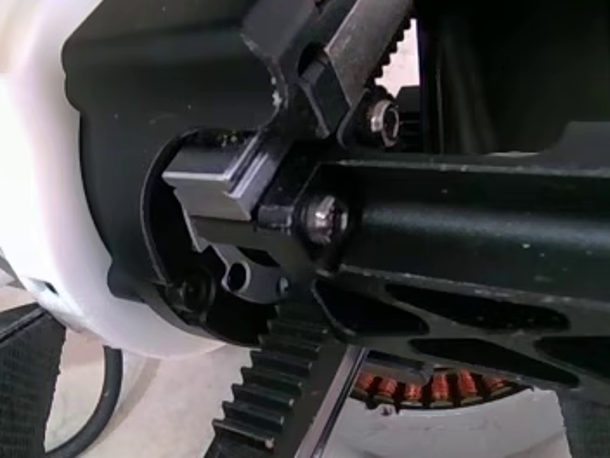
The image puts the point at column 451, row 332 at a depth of 7 cm.
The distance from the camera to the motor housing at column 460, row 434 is 15 cm.
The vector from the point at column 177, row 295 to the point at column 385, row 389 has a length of 8 cm.
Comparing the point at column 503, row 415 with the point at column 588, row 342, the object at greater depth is the point at column 503, row 415.
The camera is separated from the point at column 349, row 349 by 9 cm.
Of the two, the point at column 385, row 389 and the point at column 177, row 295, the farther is the point at column 385, row 389.
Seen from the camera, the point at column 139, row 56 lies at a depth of 7 cm.
